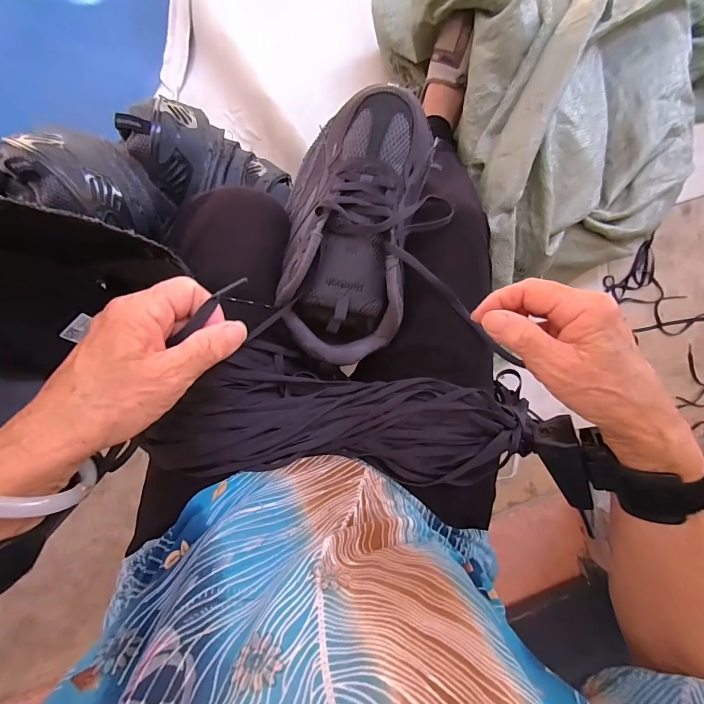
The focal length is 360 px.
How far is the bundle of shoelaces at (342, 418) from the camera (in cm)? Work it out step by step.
Edges: (144, 433), (533, 448)
True size ≈ 36.2 cm
Size in the image = √((533 − 144)² + (448 − 433)²) = 389 px
Depth = focal length × true size / size in the image = 360 × 36.2 / 389 = 33.5 cm
